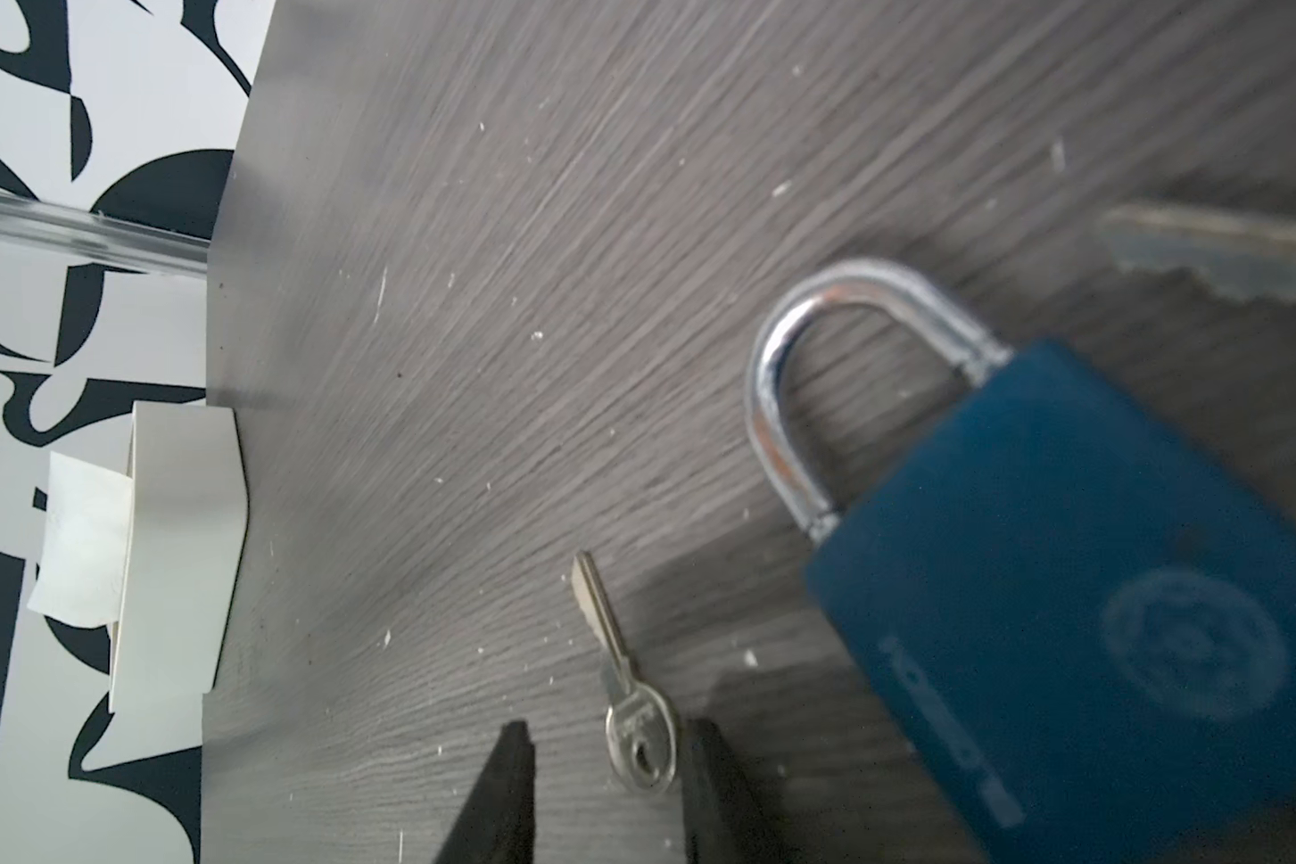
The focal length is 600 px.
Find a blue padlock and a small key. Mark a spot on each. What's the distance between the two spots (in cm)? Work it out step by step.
Blue padlock: pixel (1127, 662), depth ~ 4.9 cm
Small key: pixel (640, 726), depth ~ 10.9 cm
Difference in the image plane ~ 5.1 cm
Depth difference = 10.9 - 4.9 = 6.0 cm
Straight-line distance = sqrt(difference in the image plane**2 + depth difference**2) = sqrt(5.1**2 + 6.0**2) = 7.9 cm
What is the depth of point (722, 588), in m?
0.097
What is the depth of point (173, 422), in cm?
41.5
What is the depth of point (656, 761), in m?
0.105
